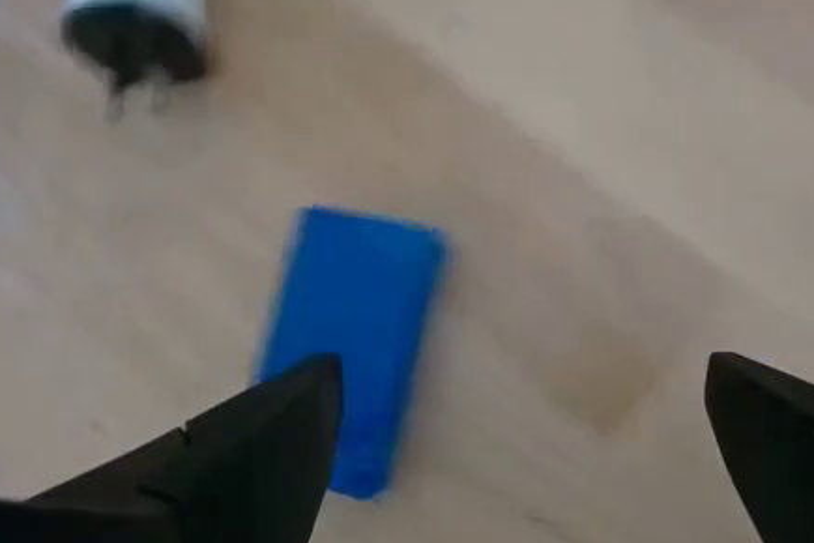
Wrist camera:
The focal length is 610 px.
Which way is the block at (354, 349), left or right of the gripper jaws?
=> Left.
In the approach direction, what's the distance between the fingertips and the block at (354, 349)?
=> 0.028 metres.
